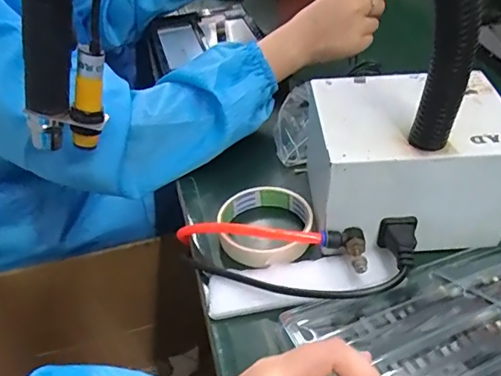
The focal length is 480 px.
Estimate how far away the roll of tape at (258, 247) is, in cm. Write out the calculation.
Endpoints: (216, 219), (313, 219)
Physical size ≈ 8.9 cm
Size in the image = 313 - 216 = 97 px
Distance from the camera = focal length × physical size / size in the image = 480 × 8.9 / 97 = 44.0 cm
